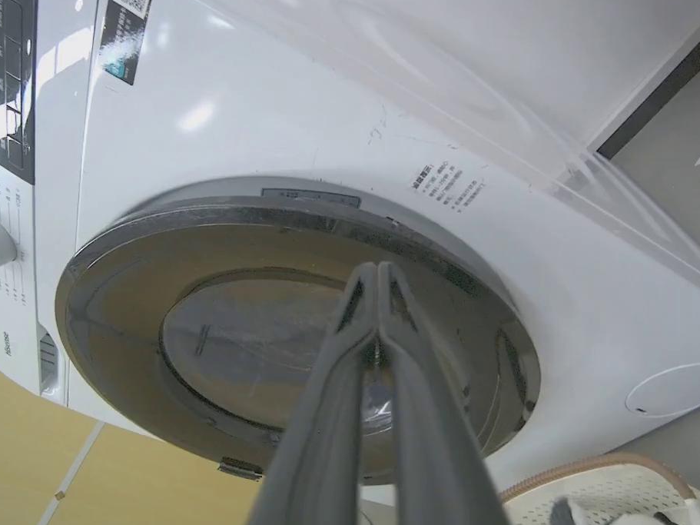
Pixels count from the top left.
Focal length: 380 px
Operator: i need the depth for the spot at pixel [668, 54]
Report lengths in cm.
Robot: Maybe 60.8 centimetres.
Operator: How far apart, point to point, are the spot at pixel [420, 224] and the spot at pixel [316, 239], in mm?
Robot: Looks like 77 millimetres.
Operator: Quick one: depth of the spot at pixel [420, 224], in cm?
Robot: 27.7 centimetres or so.
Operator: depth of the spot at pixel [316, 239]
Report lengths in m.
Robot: Roughly 0.268 metres from the viewpoint.
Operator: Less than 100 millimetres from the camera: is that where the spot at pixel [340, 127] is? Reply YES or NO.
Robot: NO
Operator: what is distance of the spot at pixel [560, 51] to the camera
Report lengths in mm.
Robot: Around 627 millimetres.
